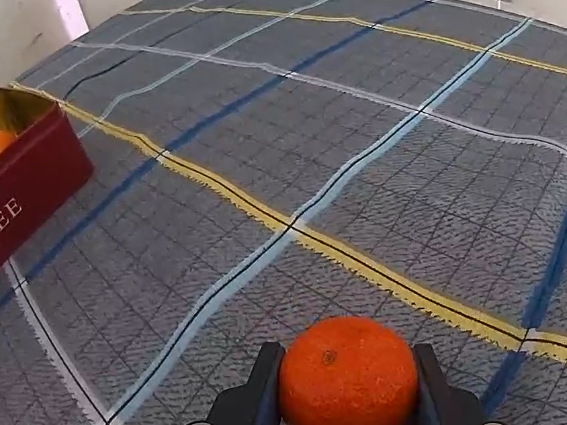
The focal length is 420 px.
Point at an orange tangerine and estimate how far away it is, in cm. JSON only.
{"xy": [348, 384], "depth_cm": 9.7}
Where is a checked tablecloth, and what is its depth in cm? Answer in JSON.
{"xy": [477, 195], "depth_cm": 17.4}
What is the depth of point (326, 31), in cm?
32.3
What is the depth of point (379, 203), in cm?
17.7
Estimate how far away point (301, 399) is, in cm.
9.7
